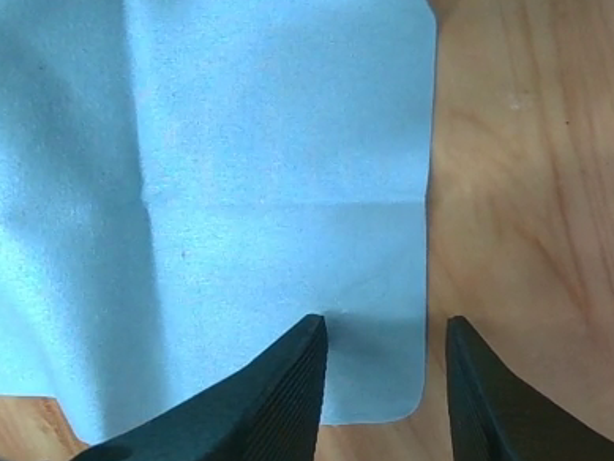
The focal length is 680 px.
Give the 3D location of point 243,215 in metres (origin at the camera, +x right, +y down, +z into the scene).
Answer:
(-0.013, -0.003, 0.150)

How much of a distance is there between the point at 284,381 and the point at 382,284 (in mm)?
48

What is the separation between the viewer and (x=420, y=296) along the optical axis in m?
0.147

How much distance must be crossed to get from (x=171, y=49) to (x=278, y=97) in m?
0.023

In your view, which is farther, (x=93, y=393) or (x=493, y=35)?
(x=93, y=393)

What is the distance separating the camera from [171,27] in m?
0.142

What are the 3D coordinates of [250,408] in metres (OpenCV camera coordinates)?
(-0.007, 0.024, 0.094)

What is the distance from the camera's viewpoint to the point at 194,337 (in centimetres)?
16.0

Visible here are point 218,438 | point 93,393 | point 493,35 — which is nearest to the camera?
point 218,438

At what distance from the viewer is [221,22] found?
140 millimetres

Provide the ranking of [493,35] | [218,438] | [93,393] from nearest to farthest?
[218,438], [493,35], [93,393]

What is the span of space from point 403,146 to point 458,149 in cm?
1.1

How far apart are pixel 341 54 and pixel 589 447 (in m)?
0.090

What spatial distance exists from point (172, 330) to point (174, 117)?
0.048m

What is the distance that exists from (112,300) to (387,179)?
0.065m

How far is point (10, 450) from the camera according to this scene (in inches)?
7.00

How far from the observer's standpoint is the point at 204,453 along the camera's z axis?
0.250 feet

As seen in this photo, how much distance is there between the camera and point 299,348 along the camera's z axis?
12.2cm

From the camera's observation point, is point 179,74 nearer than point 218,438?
No

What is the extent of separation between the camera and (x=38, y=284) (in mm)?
145

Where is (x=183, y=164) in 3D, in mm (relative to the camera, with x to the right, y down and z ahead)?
(-25, -14, 149)

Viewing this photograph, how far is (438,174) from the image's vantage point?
0.460 feet

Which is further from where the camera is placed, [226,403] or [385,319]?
[385,319]
